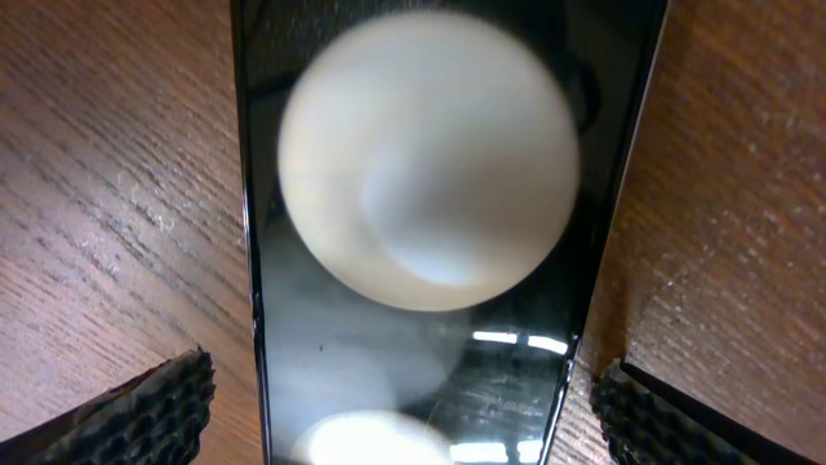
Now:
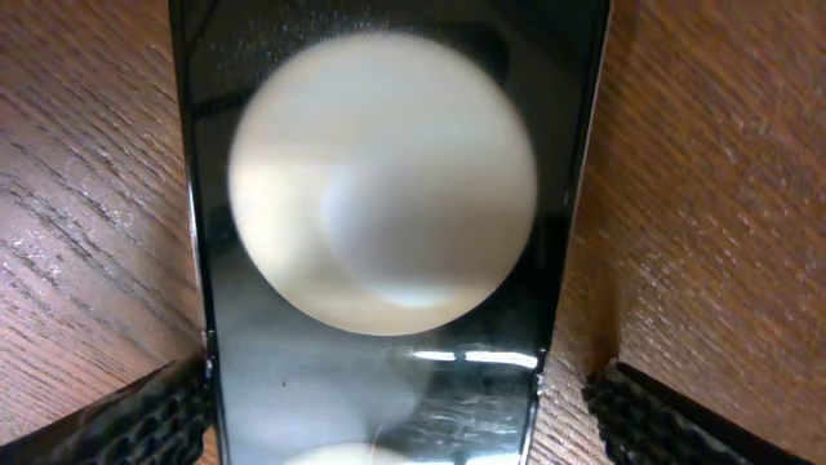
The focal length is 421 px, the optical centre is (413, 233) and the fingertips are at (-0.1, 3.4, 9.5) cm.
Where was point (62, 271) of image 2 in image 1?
[120, 269]
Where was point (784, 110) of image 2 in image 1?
[815, 99]
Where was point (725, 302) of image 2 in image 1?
[752, 303]
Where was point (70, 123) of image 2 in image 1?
[118, 141]
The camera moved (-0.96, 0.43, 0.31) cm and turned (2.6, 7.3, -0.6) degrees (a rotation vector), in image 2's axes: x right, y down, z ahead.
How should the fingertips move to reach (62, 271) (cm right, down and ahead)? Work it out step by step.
Same point in image 1: (120, 269)
Lens distortion: small
Without the rotation = (120, 269) rotated by (-2.6, -7.3, 0.6) degrees = (30, 290)
Shift in x = 30 − 62 = -32 px
Pixels from centre = 30 − 413 = -383 px
Depth = (focal length × move right − pixels from centre × move ahead) ÷ shift = (421 × (-0.96) − (-383) × 0.31) ÷ (-32) = (-404.16 − (-118.73)) ÷ (-32) = -285.43 ÷ (-32) = 8.9 cm
Right of the camera = (x − centre x) × depth ÷ focal length = (62 − 413) × 8.9 ÷ 421 = -7.4 cm
Down from the camera = (y − centre y) × depth ÷ focal length = (271 − 233) × 8.9 ÷ 421 = 0.8 cm
From the fingertips = (right, down, depth) − fingertips = (-7.4, 0.8, 8.9) − (-0.1, 3.4, 9.5) = (-7.3, -2.6, -0.6) cm
Would closing now pinch that exact spot? no
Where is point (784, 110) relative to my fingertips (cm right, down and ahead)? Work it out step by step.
Same point in image 1: (815, 99)
Lens distortion: small
Without the rotation = (815, 99) rotated by (-2.6, -7.3, 0.6) degrees = (720, 136)
Shift in x = 720 − 784 = -64 px
Pixels from centre = 720 − 413 = 307 px
Depth = (focal length × move right − pixels from centre × move ahead) ÷ shift = (421 × (-0.96) − 307 × 0.31) ÷ (-64) = (-404.16 − 95.17) ÷ (-64) = -499.33 ÷ (-64) = 7.8 cm
Right of the camera = (x − centre x) × depth ÷ focal length = (784 − 413) × 7.8 ÷ 421 = 6.9 cm
Down from the camera = (y − centre y) × depth ÷ focal length = (110 − 233) × 7.8 ÷ 421 = -2.3 cm
From the fingertips = (right, down, depth) − fingertips = (6.9, -2.3, 7.8) − (-0.1, 3.4, 9.5) = (7.0, -5.7, -1.7) cm
Would closing now pinch that exact spot? no
